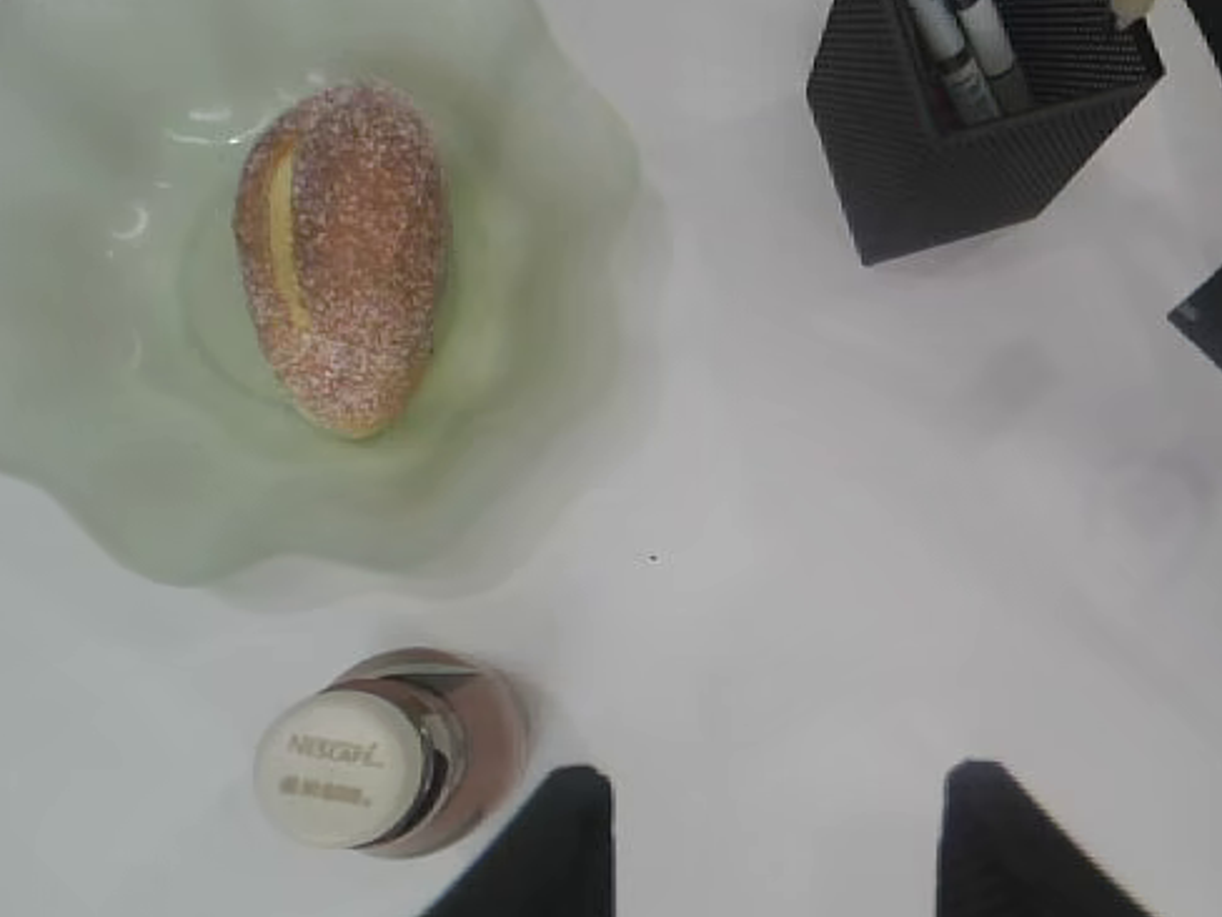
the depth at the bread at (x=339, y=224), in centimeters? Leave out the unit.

36.9

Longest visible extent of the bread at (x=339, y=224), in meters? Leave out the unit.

0.110

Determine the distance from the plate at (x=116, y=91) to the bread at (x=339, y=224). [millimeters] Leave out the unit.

108

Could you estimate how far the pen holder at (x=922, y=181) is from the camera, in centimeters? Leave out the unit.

37.8

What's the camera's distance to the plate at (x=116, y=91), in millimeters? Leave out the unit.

408

